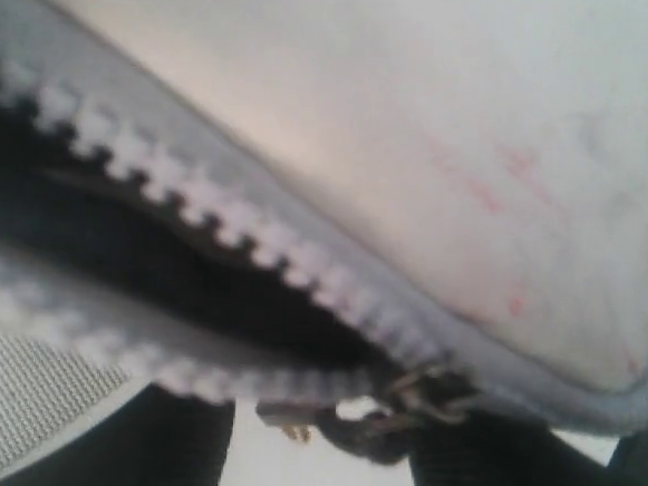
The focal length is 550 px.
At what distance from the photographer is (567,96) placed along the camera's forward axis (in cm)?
9.0

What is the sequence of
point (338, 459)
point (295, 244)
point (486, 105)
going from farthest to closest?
point (338, 459) > point (486, 105) > point (295, 244)

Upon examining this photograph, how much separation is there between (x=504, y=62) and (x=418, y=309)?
0.043 meters

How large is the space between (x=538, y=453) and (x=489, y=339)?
0.056 feet

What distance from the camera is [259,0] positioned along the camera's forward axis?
0.059 metres

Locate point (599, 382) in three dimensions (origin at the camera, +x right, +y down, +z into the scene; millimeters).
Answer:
(40, 20, 82)

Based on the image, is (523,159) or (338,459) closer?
(523,159)

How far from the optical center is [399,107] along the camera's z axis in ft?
0.222

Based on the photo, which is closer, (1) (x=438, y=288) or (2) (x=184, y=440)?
(1) (x=438, y=288)

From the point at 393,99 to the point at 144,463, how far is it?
2.14 inches

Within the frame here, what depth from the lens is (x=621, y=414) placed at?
0.276 ft

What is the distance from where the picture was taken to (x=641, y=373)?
0.289 feet

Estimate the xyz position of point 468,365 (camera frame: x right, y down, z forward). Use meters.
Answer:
(0.018, 0.015, 0.069)

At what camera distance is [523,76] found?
0.085m

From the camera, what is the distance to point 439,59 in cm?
7.4

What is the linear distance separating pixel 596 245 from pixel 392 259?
4.2 centimetres

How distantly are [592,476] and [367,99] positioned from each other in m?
0.053

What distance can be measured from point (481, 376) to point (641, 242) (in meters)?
0.044

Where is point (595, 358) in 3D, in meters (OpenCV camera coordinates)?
(0.039, 0.017, 0.082)

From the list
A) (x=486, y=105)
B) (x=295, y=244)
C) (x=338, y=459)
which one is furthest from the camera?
(x=338, y=459)

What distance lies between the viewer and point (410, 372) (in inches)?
2.62

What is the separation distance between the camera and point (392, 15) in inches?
2.77
